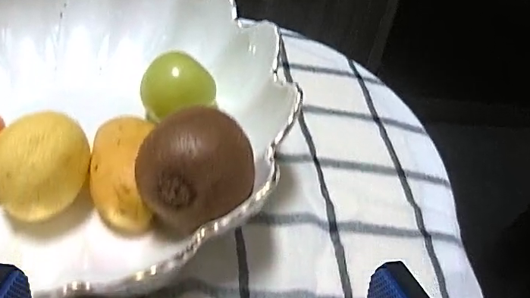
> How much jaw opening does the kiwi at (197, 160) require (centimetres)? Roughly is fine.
5 cm
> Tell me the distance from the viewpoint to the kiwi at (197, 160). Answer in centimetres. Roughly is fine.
20 cm
